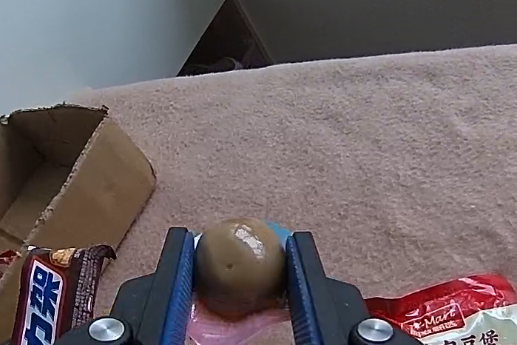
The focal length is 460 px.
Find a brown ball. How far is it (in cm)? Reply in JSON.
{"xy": [241, 255], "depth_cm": 10.9}
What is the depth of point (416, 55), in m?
0.274
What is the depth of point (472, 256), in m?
0.173
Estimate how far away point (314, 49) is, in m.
0.858
